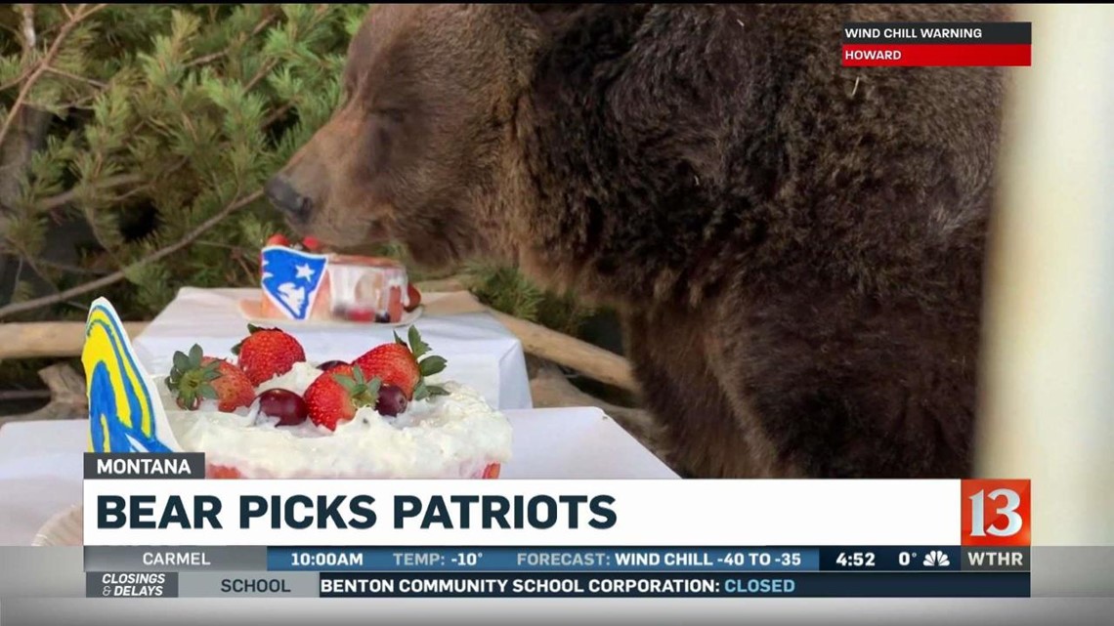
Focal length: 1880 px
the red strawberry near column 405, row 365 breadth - 1.3 inches.
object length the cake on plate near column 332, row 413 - 7.3 inches.
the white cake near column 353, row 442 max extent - 6.9 inches.
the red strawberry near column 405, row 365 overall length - 1.9 inches.
